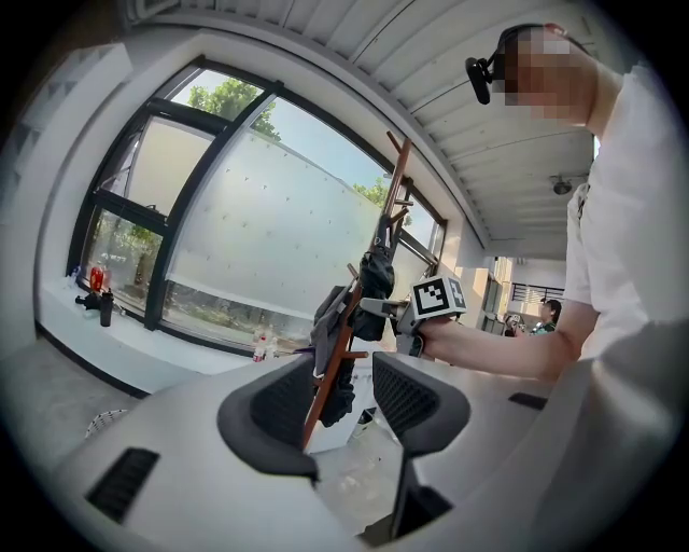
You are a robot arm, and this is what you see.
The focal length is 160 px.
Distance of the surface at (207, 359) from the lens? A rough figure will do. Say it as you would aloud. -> Seventy-eight centimetres
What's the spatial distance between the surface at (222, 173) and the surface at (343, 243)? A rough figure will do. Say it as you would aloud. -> One hundred eleven centimetres
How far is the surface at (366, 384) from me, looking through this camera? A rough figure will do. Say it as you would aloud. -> Eighty-five centimetres
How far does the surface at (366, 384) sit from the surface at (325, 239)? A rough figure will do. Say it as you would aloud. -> One hundred nine centimetres
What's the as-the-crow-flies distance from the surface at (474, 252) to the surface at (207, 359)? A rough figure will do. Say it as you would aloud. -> Three hundred forty-seven centimetres
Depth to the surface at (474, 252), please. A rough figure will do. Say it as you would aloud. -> Two hundred twenty-eight centimetres
